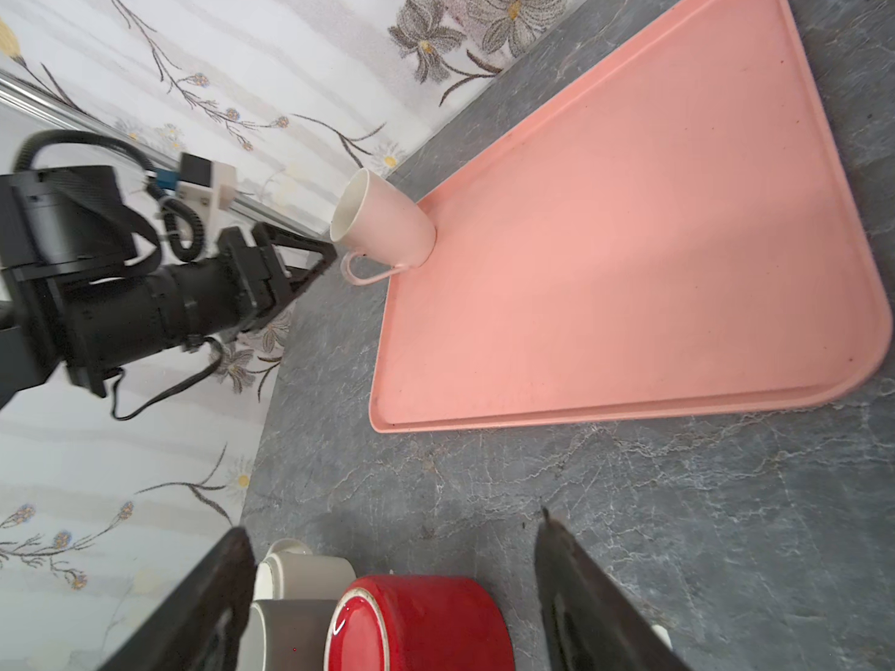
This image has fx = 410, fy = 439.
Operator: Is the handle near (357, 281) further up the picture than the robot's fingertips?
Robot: Yes.
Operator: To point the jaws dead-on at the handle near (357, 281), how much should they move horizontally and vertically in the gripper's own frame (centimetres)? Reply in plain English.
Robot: Go 3.7cm left and 11.3cm down.
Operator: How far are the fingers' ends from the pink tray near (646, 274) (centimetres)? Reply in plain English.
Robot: About 23.8cm straight-line.
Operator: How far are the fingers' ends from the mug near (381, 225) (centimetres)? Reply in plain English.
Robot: About 35.7cm straight-line.
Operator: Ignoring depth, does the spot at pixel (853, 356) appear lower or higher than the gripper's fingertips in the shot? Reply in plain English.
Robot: In the shot, the spot at pixel (853, 356) appears higher than the gripper's fingertips.
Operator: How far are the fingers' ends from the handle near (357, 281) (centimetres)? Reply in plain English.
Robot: About 44.0cm straight-line.
